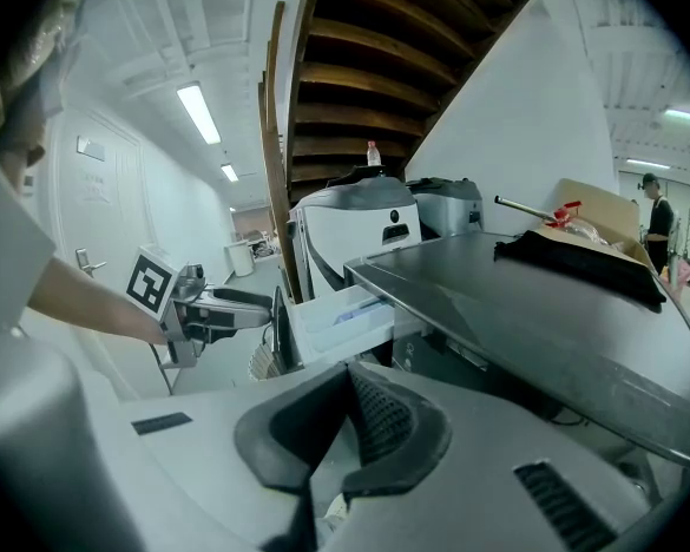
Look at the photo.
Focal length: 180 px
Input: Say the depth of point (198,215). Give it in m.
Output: Roughly 2.58 m.
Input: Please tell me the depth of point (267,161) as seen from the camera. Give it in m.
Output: Close to 1.30 m.
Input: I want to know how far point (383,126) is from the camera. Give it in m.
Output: 1.14 m.
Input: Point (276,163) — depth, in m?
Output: 1.33 m, roughly.
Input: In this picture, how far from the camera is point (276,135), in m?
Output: Its depth is about 1.25 m.
